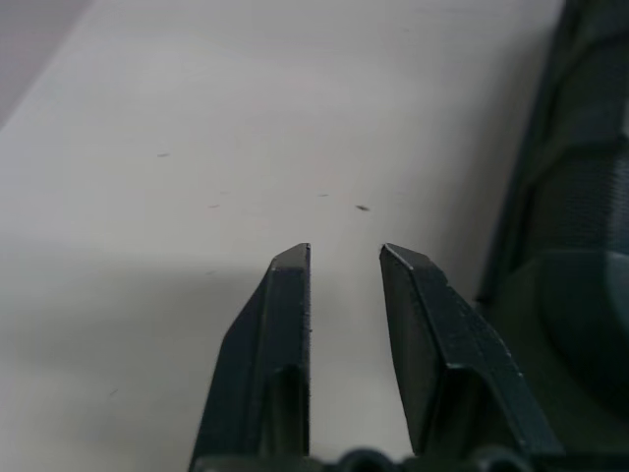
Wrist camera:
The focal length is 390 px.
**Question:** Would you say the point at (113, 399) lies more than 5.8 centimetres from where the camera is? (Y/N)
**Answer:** Y

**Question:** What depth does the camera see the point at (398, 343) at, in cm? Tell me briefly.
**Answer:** In camera coordinates, the point at (398, 343) has a depth of 7.9 centimetres.

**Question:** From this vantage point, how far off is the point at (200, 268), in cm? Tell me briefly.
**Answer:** The range from the camera to the point at (200, 268) is 12.4 centimetres.

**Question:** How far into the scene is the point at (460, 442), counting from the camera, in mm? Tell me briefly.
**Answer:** Along the camera's viewing axis, the point at (460, 442) is 61 millimetres out.

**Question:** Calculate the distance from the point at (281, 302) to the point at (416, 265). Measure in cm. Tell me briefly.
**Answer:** As the crow flies, the point at (281, 302) to the point at (416, 265) is 2.8 centimetres.

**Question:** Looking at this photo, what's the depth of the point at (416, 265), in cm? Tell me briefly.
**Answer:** In camera coordinates, the point at (416, 265) has a depth of 7.8 centimetres.

